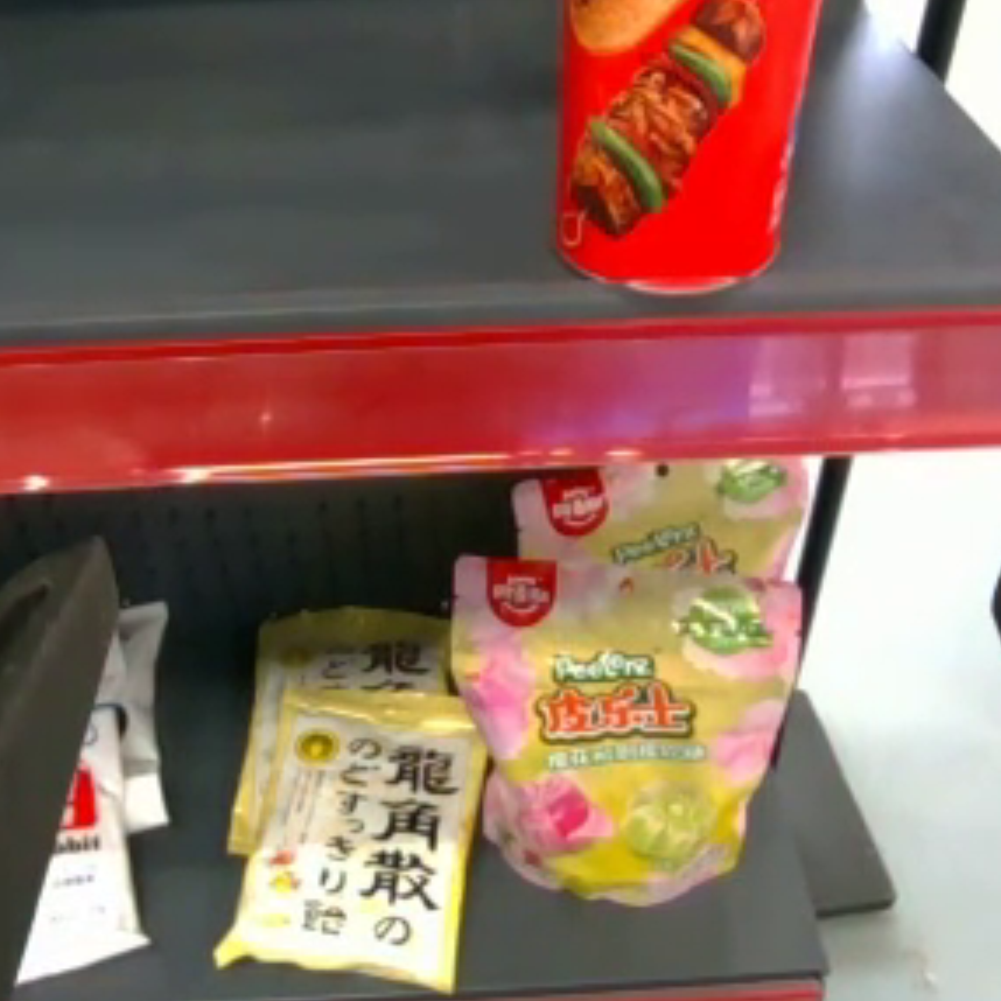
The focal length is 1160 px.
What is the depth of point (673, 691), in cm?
58.7
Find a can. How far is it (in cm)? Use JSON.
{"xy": [687, 61], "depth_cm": 27.7}
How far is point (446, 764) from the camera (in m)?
0.718
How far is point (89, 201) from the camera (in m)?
0.379
